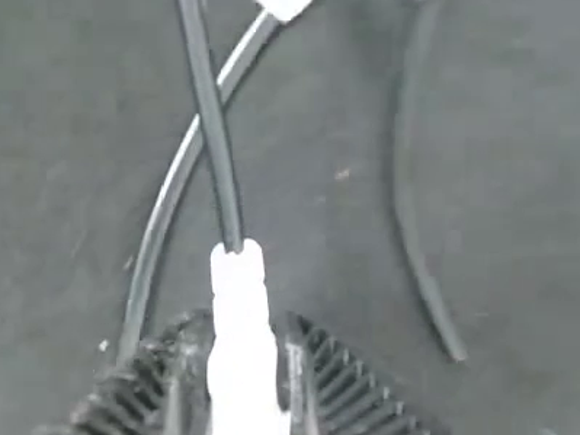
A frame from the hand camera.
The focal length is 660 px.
Prompt: I need to know which is nearer the camera, pixel (64, 320) or the small white plug located at (240, 406). Reply in plain English.
Response: Comparing how far pixel (64, 320) and the small white plug located at (240, 406) are from the camera, the nearer is the small white plug located at (240, 406).

Prompt: Which has the lower depth value, pixel (159, 211) or pixel (415, 434)? Reply in plain English.
Response: From the camera's viewpoint, the closer of pixel (159, 211) and pixel (415, 434) is pixel (415, 434).

Prompt: At what distance from the camera does pixel (442, 79) appear? Report lengths in inches. Reply in plain English.
Response: Measured from the camera, pixel (442, 79) is 6.5 in away.

Prompt: What's the distance to pixel (166, 12) from the camera position? Report lengths in inches. Reply in plain English.
Response: The distance between the lens and pixel (166, 12) is 6.0 in.

